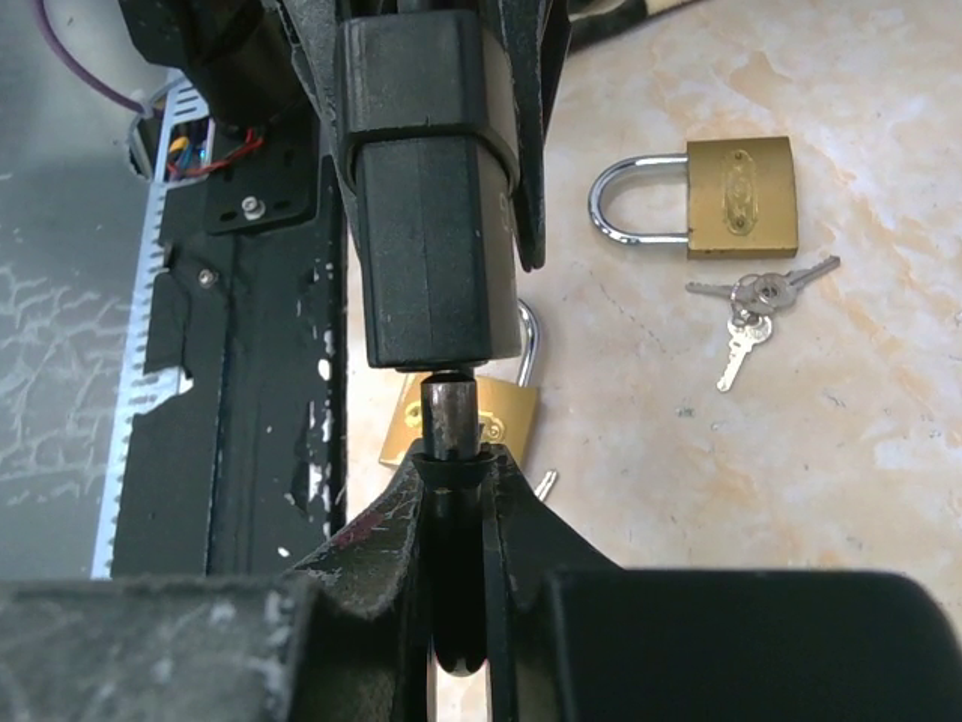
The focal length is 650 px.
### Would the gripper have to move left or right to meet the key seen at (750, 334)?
Right.

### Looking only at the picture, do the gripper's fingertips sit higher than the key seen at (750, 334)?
No.

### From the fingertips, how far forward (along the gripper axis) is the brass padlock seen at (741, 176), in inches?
7.7 inches.

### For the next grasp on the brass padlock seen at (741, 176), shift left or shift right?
Right.

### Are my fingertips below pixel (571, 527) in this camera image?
No.

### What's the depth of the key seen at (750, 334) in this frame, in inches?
11.9 inches.

